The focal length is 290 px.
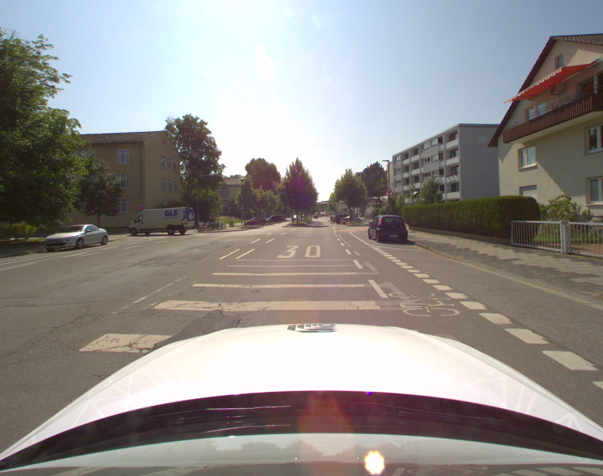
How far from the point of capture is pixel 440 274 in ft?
23.6

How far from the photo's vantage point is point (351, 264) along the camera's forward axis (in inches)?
351

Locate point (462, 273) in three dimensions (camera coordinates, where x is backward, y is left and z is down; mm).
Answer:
(-7395, -4046, 847)

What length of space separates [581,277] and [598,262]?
186 centimetres

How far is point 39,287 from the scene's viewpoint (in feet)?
23.2

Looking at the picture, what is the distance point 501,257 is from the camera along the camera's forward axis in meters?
9.49

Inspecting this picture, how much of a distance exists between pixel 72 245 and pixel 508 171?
2985 cm

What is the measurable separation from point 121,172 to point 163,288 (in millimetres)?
44412

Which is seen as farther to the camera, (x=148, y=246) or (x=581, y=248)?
(x=148, y=246)

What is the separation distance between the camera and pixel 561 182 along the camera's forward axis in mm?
17500

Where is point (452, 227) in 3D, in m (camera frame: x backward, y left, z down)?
(-16.60, -8.62, -0.61)

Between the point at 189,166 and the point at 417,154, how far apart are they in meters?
45.0

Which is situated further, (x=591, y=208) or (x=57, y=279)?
(x=591, y=208)

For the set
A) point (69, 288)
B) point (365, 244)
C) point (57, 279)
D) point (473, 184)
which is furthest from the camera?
point (473, 184)

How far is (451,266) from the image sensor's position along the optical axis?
8.31m

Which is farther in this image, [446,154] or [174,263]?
[446,154]

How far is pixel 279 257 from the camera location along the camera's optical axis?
35.3ft

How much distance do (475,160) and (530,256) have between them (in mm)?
40472

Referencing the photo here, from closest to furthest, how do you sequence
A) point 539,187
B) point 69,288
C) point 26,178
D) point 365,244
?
point 69,288 → point 365,244 → point 26,178 → point 539,187

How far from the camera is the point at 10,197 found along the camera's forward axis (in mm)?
17698

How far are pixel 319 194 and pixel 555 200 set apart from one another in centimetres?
3006

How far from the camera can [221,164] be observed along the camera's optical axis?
56.7 m

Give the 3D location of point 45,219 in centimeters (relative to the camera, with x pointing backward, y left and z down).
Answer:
(-2121, 1811, -140)
